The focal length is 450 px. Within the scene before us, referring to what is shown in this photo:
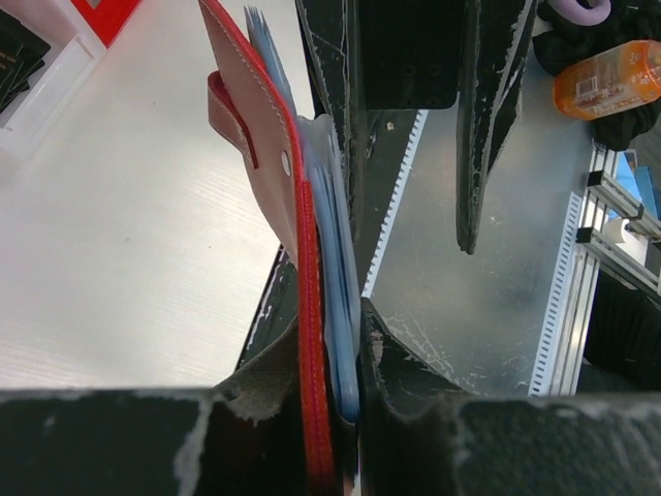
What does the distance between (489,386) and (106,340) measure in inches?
19.92

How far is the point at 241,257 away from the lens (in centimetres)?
47.0

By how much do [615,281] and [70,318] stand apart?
107.0 centimetres

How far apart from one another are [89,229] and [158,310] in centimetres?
9.5

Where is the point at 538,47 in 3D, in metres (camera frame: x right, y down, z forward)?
(0.344, -0.332, 0.723)

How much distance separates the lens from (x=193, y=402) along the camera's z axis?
0.114 ft

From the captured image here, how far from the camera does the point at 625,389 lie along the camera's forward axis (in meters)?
0.886

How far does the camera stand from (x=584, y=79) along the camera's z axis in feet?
2.279

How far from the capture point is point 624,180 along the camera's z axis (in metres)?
1.978

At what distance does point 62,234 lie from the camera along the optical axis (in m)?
0.392

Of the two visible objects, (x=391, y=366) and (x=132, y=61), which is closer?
(x=391, y=366)

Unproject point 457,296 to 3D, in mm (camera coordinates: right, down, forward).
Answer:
(176, 67, 618)

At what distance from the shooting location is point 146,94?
43.1 cm

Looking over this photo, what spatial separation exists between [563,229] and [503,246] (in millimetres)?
159

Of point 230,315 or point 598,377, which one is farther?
point 598,377

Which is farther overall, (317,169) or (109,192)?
(109,192)

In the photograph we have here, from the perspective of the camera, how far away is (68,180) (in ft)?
1.300
